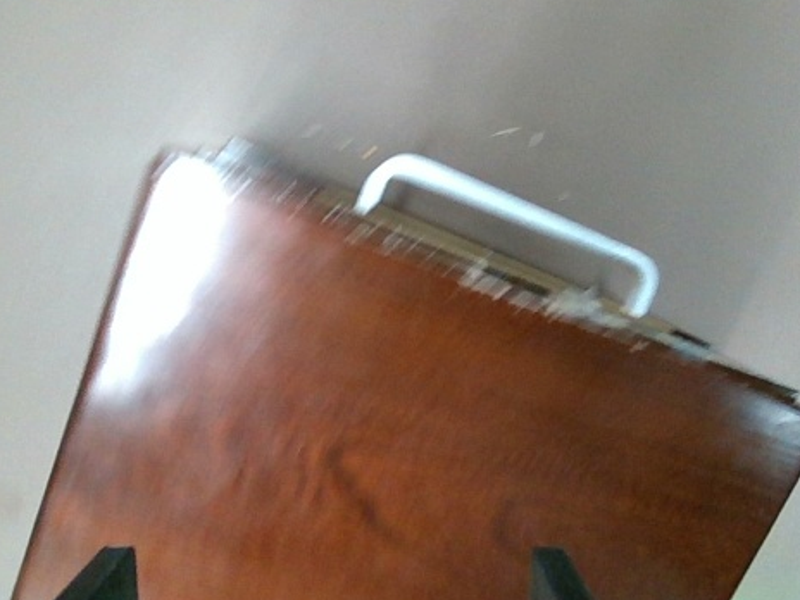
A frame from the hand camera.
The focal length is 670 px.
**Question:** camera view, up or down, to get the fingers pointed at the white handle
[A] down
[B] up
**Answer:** [B] up

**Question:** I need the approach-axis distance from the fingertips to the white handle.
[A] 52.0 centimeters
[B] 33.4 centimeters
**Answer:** [B] 33.4 centimeters

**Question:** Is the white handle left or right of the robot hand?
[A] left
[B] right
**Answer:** [B] right

